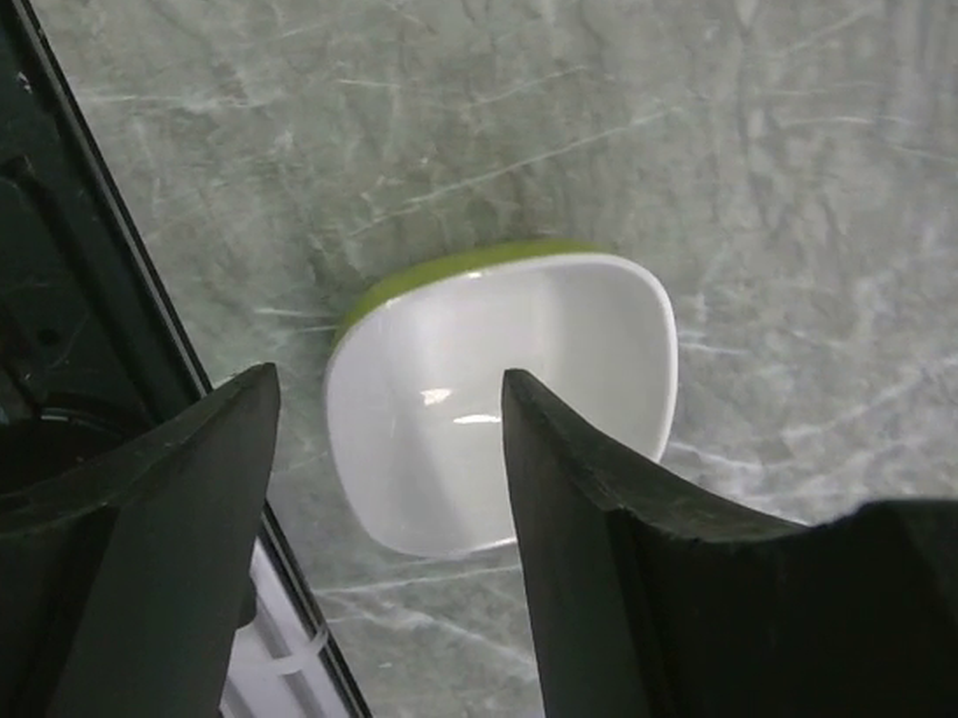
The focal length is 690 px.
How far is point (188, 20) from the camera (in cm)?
17.5
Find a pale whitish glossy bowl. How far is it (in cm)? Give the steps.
Location: (578, 319)
Opposite edges: (331, 444), (677, 362)
Size in the image = √((677 - 331)² + (444 - 362)²) = 356 px
True size ≈ 10.2 cm
Depth = focal length · true size / size in the image = 690 · 10.2 / 356 = 19.8 cm
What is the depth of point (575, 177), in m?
0.217
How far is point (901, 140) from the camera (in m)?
0.232
